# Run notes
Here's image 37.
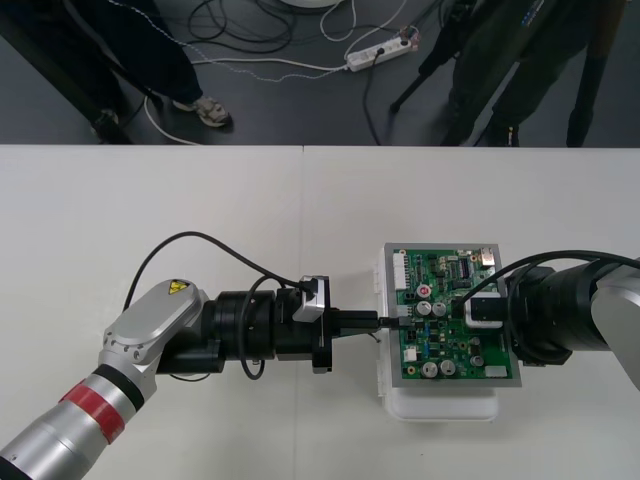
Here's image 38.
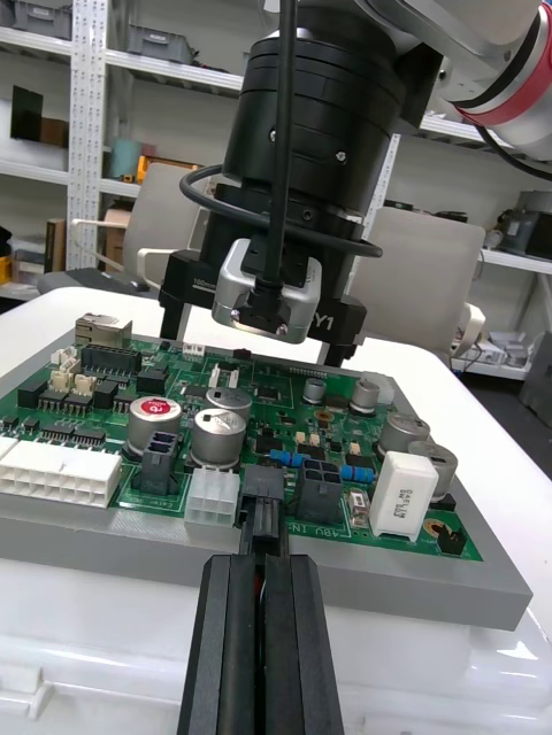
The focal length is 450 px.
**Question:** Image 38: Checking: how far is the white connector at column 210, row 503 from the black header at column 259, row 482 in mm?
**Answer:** 16

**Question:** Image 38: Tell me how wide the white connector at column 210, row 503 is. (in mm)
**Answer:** 14

